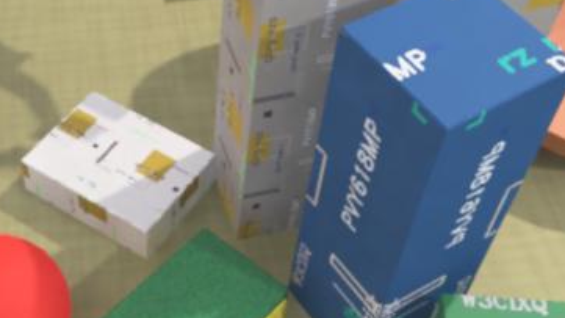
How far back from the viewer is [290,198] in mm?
538

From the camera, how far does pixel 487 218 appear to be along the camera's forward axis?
1.461 ft

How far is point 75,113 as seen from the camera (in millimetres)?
570

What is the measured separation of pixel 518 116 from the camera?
38.4 centimetres

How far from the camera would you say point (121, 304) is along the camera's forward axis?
0.469 meters

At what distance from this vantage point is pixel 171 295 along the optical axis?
0.476m
